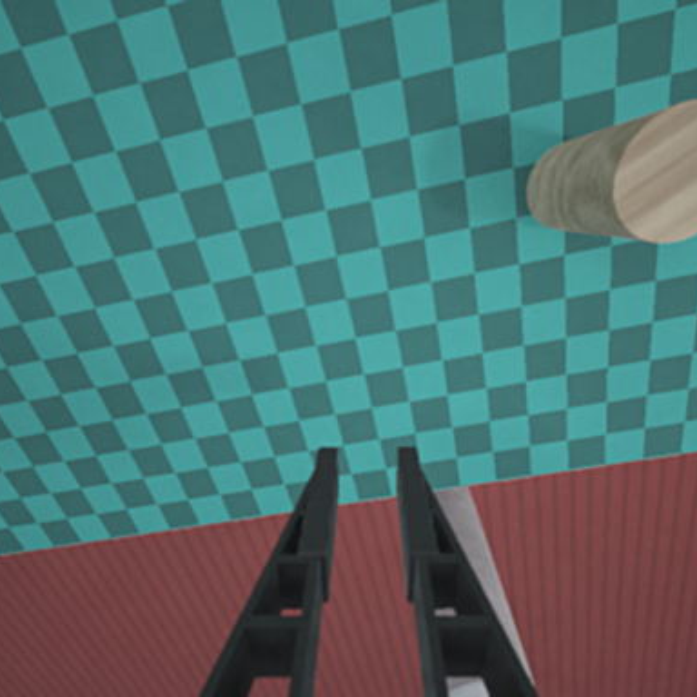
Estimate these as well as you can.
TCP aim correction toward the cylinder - Right by 86 millimetres; up by 97 millimetres.
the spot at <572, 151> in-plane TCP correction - Right by 81 millimetres; up by 108 millimetres.
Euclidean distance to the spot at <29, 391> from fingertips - 228 millimetres.
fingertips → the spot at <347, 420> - 96 millimetres.
